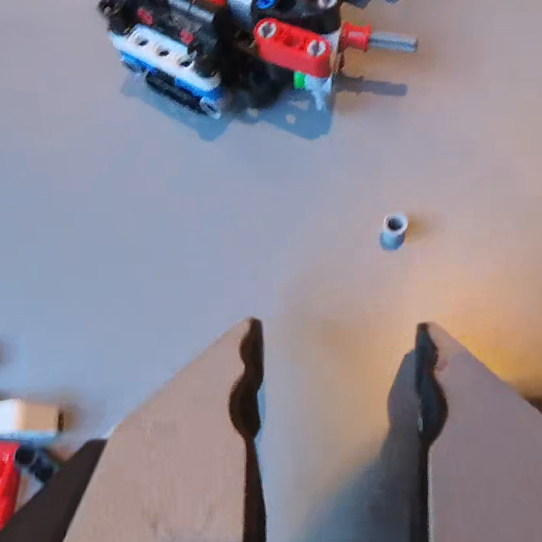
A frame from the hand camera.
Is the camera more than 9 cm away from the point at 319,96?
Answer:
Yes.
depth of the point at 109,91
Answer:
Roughly 21.5 cm.
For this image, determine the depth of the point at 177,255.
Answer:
Roughly 18.7 cm.
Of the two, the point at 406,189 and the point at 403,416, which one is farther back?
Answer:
The point at 406,189.
